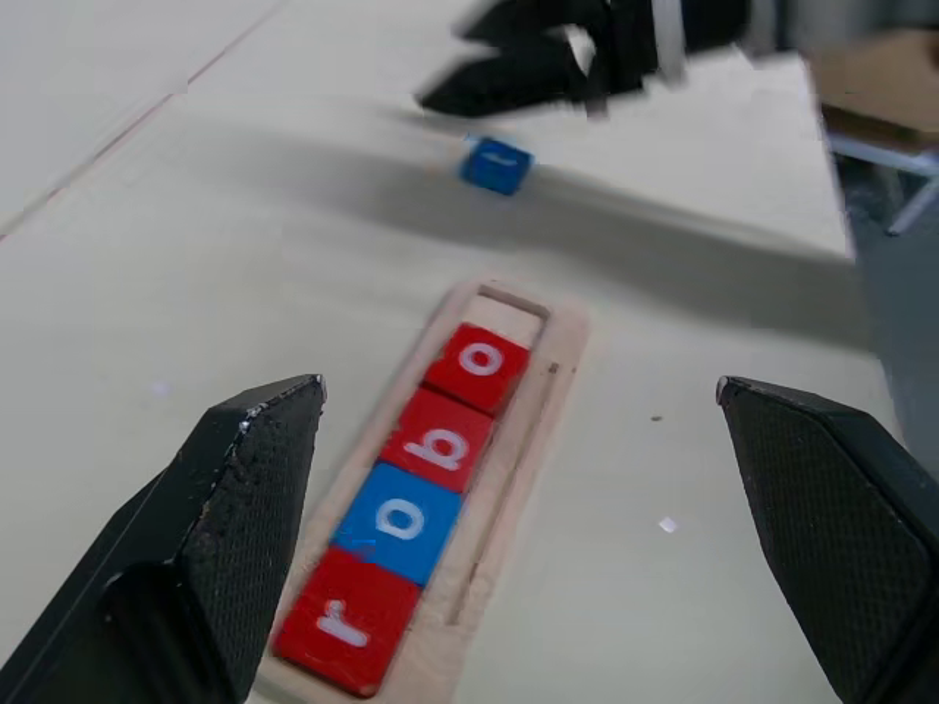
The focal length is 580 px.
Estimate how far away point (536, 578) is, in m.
0.18
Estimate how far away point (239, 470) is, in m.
0.07
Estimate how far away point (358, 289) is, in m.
0.25
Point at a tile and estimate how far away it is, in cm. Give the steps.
Location: (399, 519)
Opposite edges: (354, 501), (445, 542)
Span in the image = sqrt((445 - 354)^2 + (542 - 501)^2) = 100 px
Real span: about 3.1 cm
Depth = focal length * real span / span in the image = 580 * 3.1 / 100 = 18.0 cm
